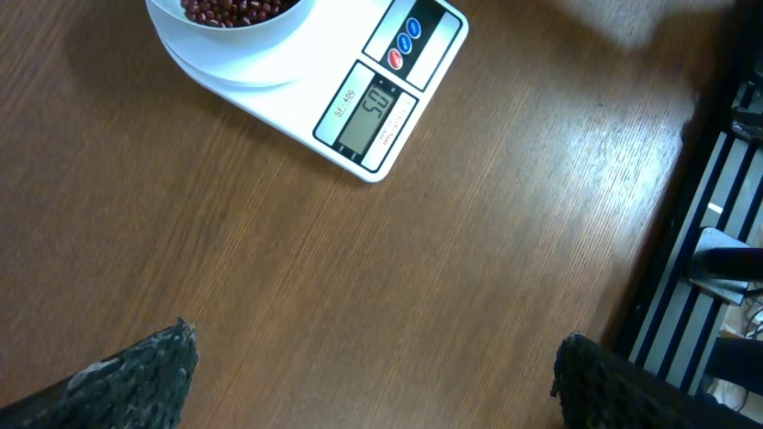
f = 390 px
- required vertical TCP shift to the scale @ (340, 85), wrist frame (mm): 33 up
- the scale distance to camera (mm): 284
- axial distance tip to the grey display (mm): 225
